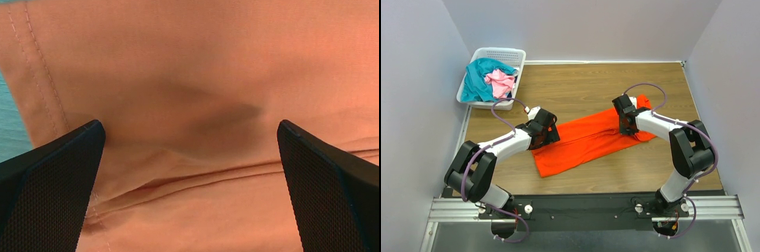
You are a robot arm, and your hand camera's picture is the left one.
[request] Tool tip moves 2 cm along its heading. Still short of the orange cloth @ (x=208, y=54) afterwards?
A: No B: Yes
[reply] B
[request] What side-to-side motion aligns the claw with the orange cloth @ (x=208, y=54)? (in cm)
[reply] right by 1.0 cm
